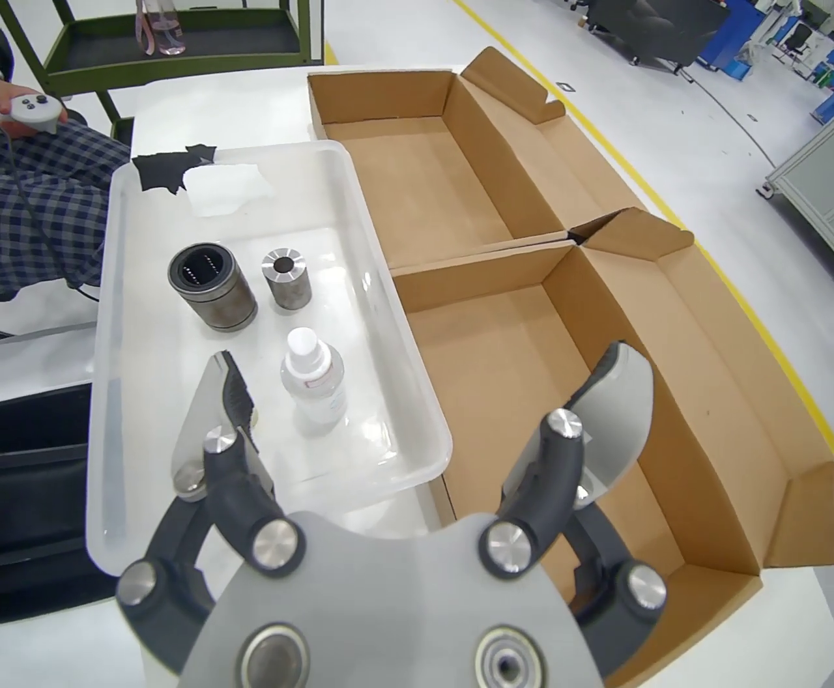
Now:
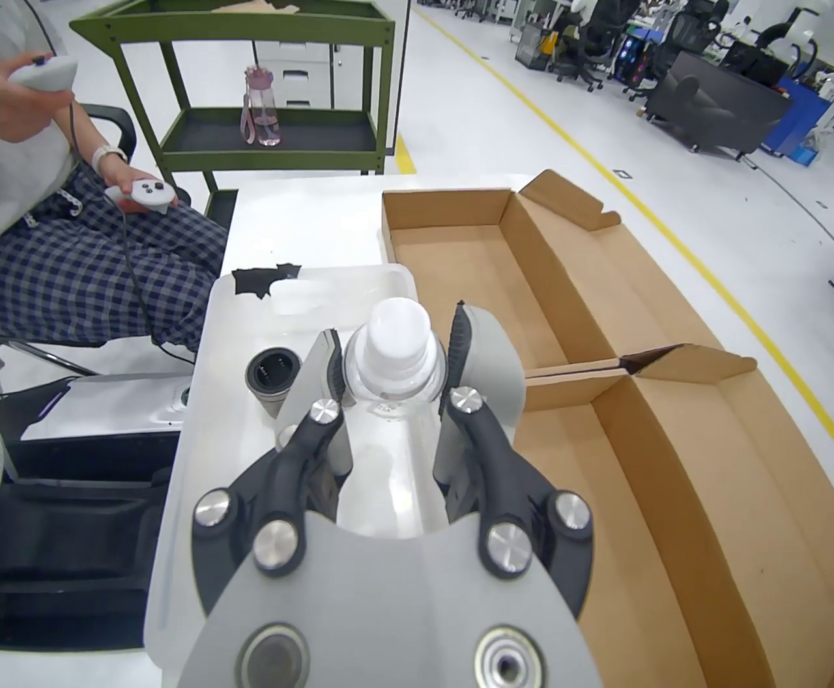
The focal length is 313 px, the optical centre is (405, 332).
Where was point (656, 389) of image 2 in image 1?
[603, 260]
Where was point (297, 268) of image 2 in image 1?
[211, 150]
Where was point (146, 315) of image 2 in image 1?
[52, 252]
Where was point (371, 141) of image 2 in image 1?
[294, 42]
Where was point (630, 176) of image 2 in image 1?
[573, 89]
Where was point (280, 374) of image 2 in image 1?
[210, 272]
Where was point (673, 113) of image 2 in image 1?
[614, 23]
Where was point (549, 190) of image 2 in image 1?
[492, 73]
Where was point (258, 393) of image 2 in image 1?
[186, 292]
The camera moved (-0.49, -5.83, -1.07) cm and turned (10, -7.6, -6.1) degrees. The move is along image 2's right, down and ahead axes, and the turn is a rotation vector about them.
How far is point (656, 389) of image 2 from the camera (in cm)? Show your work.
Same point in image 1: (603, 260)
Lens distortion: too large to triangulate
Estimated depth ≈ 31.2 cm
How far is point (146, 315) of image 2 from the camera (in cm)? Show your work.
Same point in image 1: (52, 252)
Lens distortion: too large to triangulate
Estimated depth ≈ 48.4 cm
